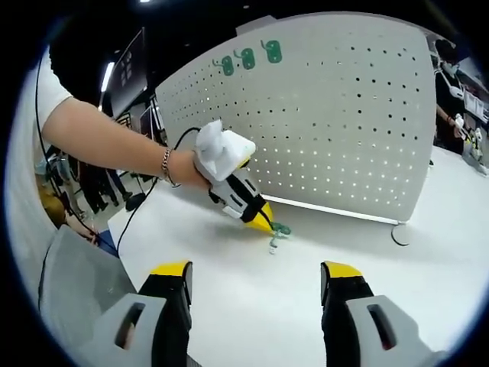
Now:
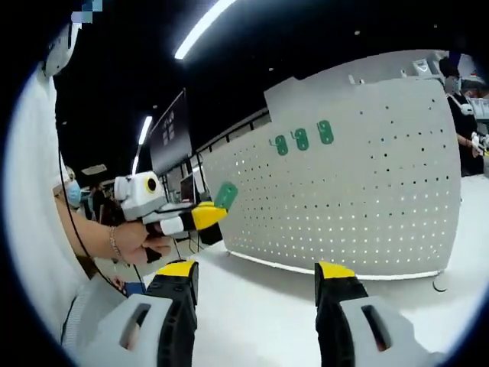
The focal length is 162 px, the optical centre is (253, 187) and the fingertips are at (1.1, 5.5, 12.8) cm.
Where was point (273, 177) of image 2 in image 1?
[219, 98]
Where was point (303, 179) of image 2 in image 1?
[249, 98]
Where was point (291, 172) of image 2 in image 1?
[237, 92]
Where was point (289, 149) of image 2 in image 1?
[234, 69]
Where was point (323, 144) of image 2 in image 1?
[270, 63]
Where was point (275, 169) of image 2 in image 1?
[221, 89]
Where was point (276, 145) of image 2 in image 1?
[221, 66]
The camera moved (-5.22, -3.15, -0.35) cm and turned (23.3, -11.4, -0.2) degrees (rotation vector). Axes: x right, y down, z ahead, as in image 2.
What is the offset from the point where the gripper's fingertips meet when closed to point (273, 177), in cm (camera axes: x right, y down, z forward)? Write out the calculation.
Same point in image 1: (219, 98)
Lens distortion: too large to triangulate
Depth ≈ 37.8 cm
Right of the camera ≈ 4.5 cm
Down from the camera ≈ -2.4 cm
Offset = (right, down, depth) − fingertips = (4.5, -2.4, 37.8) − (1.1, 5.5, 12.8) = (3.4, -7.9, 25.0) cm
Between the fingers? no
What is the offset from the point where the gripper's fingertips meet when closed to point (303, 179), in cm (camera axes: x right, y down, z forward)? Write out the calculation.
Same point in image 1: (249, 98)
Lens distortion: too large to triangulate
Depth ≈ 32.4 cm
Right of the camera ≈ 10.3 cm
Down from the camera ≈ -1.8 cm
Offset = (right, down, depth) − fingertips = (10.3, -1.8, 32.4) − (1.1, 5.5, 12.8) = (9.2, -7.3, 19.6) cm
Between the fingers? no
